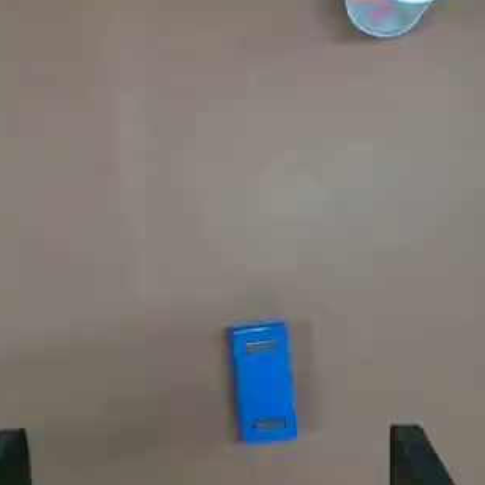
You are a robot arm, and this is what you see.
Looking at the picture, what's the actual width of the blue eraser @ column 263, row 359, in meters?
0.051m.
